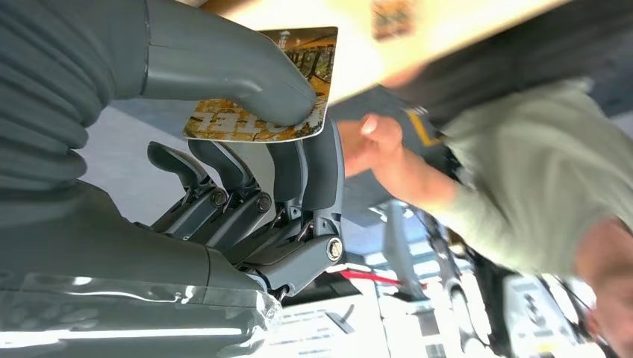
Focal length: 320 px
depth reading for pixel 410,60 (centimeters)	53.0
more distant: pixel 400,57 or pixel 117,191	pixel 117,191
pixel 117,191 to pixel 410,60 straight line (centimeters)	173.9
